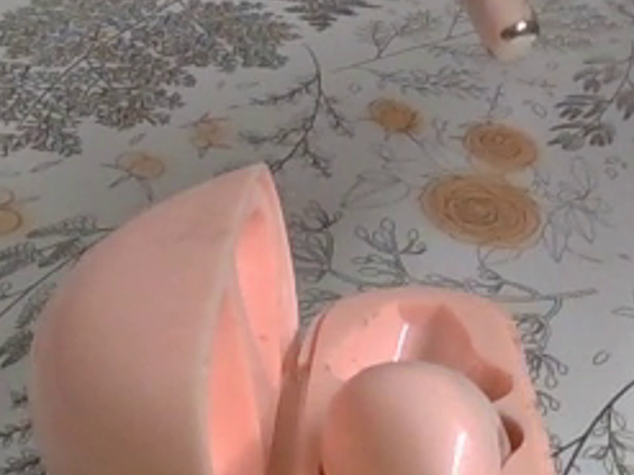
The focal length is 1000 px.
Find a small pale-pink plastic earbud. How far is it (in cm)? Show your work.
Location: (411, 435)
Edges: (322, 469), (501, 469)
Apparent size = 501 − 322 = 179 px
True size ≈ 1.2 cm
Depth = focal length × true size ÷ apparent size = 1000 × 1.2 ÷ 179 = 6.7 cm
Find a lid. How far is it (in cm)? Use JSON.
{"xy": [168, 332], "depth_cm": 6.4}
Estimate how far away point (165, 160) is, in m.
0.309
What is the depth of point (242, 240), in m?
0.080
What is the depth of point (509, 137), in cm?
35.8
